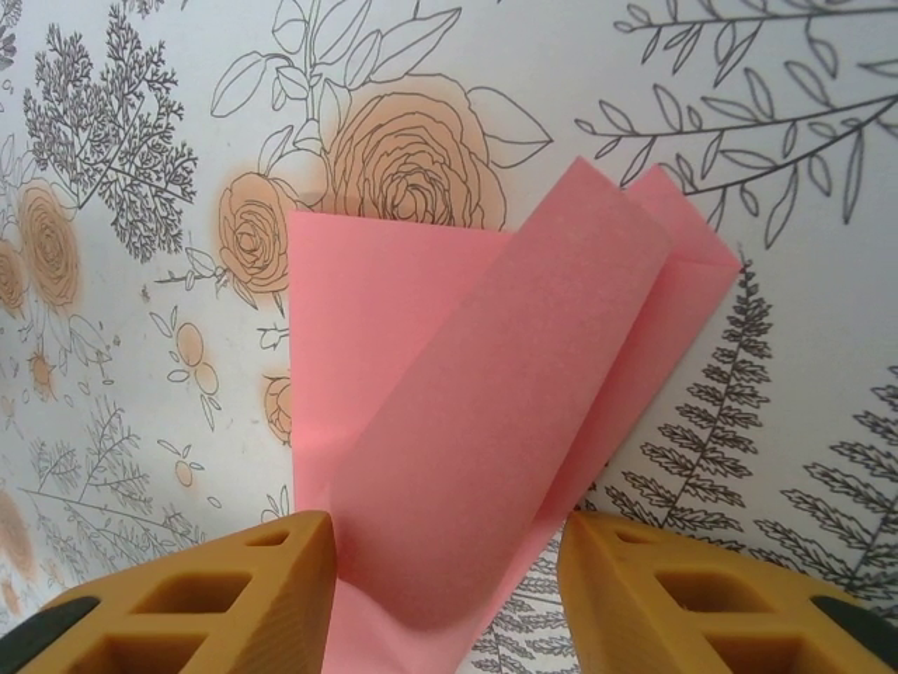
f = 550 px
For the fingertips to meet the paper at pixel (477, 421), what sideways, vertical and forward/back shift is required? Answer in a sentence. The three-part move needed to put the fingertips on the paper at pixel (477, 421) is 0.4 cm to the right, 2.3 cm up and 0.1 cm forward.
